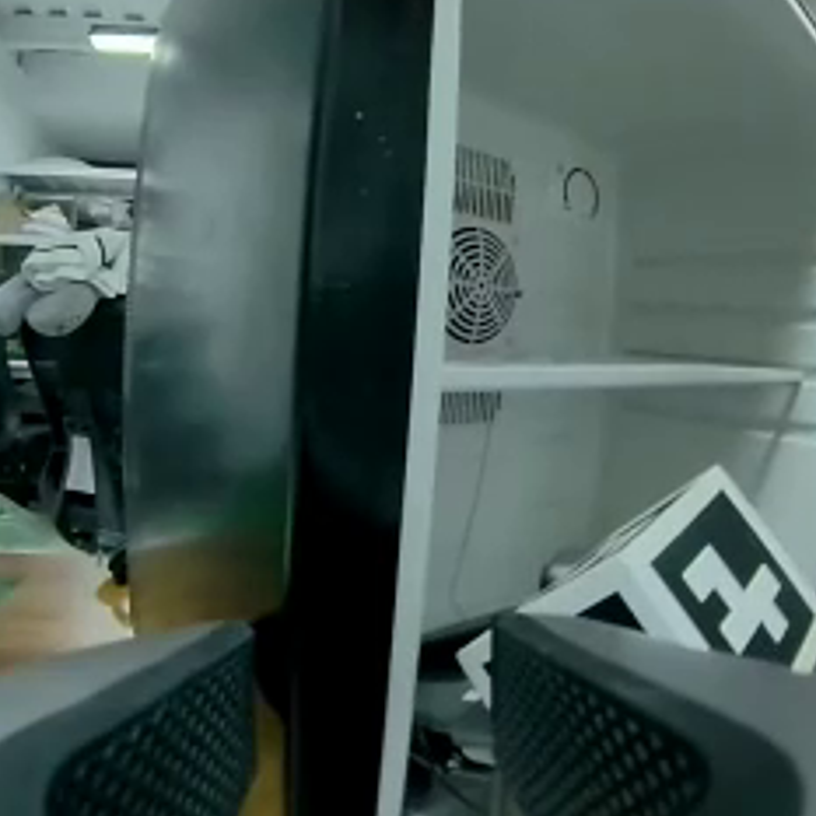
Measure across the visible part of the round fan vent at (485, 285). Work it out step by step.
True span ≈ 7.9 cm
Edges: (485, 229), (485, 341)
Apparent span = 341 − 229 = 112 px
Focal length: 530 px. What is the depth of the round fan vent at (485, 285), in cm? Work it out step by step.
Distance = focal length × true span ÷ apparent span = 530 × 7.9 ÷ 112 = 37.4 cm
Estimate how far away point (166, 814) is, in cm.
6.1
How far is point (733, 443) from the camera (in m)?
0.355
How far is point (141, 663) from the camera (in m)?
0.074
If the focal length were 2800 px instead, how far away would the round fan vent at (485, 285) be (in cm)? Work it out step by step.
Distance = focal length × true span ÷ apparent span = 2800 × 7.9 ÷ 112 = 197.5 cm
